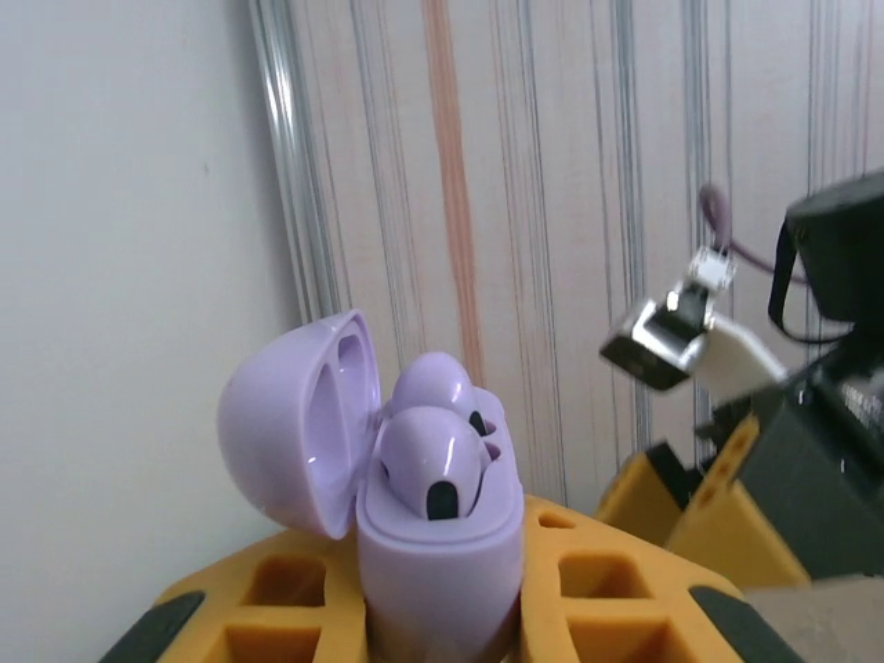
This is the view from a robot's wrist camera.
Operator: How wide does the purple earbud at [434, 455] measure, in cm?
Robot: 1.2 cm
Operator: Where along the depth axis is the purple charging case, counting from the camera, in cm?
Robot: 5.7 cm
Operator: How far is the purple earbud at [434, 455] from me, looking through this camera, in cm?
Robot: 6.0 cm
